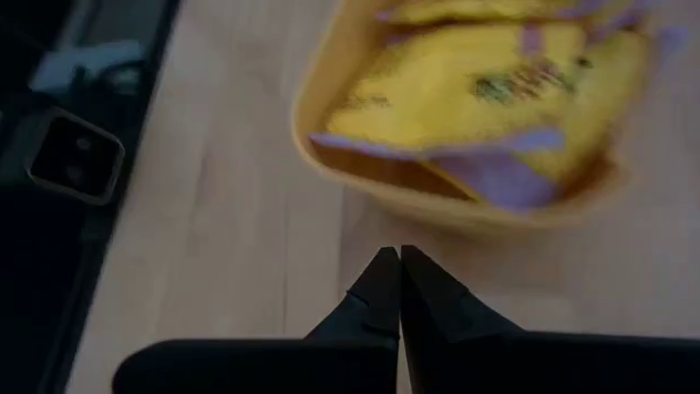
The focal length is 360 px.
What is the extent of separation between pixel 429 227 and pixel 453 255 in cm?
1.5

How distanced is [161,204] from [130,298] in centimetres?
5.4

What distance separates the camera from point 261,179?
0.636ft

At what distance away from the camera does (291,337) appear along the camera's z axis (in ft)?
0.515

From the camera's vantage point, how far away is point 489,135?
4.29 inches

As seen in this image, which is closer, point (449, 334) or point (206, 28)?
point (449, 334)

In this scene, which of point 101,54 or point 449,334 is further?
point 101,54

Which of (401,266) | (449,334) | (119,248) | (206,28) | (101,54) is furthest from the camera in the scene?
(101,54)

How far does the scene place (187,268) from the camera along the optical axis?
189mm

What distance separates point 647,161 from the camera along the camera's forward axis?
5.40 inches

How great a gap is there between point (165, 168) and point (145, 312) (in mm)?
85

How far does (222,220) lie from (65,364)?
112 mm

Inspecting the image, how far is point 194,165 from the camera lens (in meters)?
0.214

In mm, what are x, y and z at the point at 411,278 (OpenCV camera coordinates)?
(14, 18, 80)

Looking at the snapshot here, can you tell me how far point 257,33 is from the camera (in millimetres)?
236

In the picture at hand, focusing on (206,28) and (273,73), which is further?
(206,28)

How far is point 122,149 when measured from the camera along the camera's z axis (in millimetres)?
229

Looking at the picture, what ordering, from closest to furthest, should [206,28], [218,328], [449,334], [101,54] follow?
[449,334] → [218,328] → [206,28] → [101,54]

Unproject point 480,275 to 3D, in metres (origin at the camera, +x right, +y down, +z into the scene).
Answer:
(0.052, 0.031, 0.142)

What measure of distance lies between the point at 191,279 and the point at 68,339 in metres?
0.081

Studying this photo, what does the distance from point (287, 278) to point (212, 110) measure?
0.123 m

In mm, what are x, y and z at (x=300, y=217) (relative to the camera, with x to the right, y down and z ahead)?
(-24, 10, 178)

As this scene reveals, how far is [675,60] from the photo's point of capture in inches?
5.78
